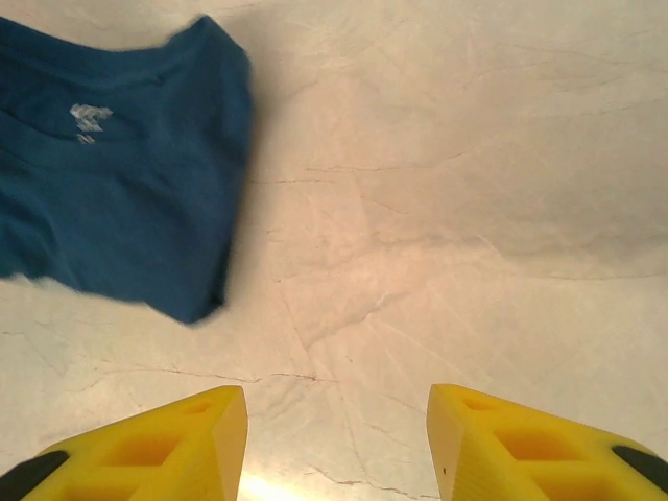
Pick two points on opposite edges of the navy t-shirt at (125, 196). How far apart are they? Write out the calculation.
True size ≈ 15.4 cm
Edge pixels: (125, 51), (125, 300)
Apparent size = 300 - 51 = 249 px
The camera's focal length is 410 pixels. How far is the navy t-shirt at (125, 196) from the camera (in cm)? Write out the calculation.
Depth = focal length * true size / apparent size = 410 * 15.4 / 249 = 25.4 cm
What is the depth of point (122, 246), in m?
0.229
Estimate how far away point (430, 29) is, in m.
0.224
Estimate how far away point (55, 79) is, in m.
0.259
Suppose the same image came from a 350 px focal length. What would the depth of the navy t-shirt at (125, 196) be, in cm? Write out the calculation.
Depth = focal length * true size / apparent size = 350 * 15.4 / 249 = 21.6 cm
